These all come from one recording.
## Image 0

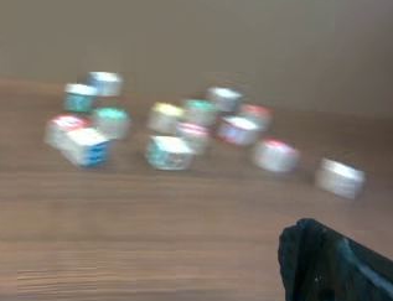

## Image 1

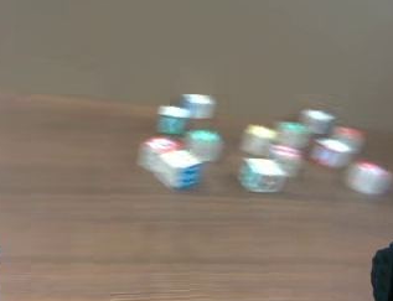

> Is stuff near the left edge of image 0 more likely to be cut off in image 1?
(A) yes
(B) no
(B) no
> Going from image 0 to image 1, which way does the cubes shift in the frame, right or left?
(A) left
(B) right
(B) right
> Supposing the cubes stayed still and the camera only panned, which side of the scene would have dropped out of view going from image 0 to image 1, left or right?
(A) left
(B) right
(B) right
